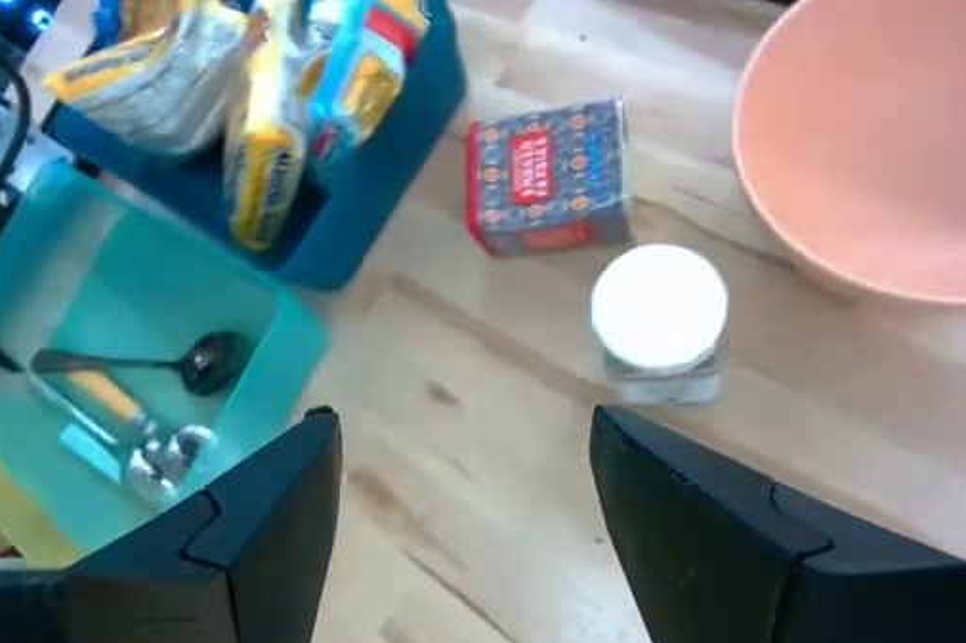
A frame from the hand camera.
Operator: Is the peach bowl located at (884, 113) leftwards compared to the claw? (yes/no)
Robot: No
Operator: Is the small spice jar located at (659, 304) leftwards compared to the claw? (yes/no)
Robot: No
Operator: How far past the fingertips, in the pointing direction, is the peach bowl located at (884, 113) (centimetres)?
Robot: Roughly 20.4 cm.
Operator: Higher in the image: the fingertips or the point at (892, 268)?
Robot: In the image, the point at (892, 268) appears higher than the fingertips.
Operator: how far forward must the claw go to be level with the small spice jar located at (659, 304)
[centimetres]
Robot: Close to 11.0 cm.
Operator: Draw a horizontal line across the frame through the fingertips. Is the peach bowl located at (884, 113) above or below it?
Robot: In the frame, the peach bowl located at (884, 113) is above the fingertips.
